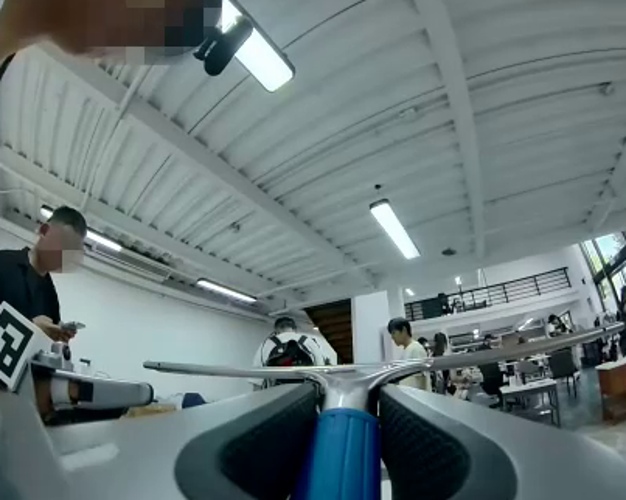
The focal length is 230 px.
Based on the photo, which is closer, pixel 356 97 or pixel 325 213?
pixel 356 97

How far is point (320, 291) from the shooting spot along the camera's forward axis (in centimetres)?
462.8

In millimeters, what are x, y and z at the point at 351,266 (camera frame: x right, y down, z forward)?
(579, 241, 3470)

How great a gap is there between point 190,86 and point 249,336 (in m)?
4.934

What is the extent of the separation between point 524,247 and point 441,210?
1.785 meters

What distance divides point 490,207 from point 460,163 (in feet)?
3.051

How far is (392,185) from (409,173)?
221 millimetres

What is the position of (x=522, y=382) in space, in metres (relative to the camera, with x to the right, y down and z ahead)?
(2.675, 1.706, 1.997)

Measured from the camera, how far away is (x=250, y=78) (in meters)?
1.411

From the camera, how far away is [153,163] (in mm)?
2050

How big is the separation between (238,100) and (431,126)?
145.2 centimetres

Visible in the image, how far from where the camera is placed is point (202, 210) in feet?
8.806

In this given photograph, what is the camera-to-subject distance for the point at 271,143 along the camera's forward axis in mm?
1891

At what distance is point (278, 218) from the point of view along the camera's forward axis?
2.495 meters

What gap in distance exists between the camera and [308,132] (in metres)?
1.782

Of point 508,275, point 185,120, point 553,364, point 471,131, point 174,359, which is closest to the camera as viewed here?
point 471,131

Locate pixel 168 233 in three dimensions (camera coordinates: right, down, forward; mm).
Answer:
(-2012, -251, 3100)

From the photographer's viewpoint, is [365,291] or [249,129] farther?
[365,291]

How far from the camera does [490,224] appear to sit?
2.591 m

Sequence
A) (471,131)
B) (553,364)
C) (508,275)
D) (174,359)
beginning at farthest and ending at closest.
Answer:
1. (508,275)
2. (174,359)
3. (553,364)
4. (471,131)

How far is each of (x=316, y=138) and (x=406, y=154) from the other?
780 millimetres

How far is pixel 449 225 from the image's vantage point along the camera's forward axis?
2707 mm

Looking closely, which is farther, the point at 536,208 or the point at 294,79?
the point at 536,208
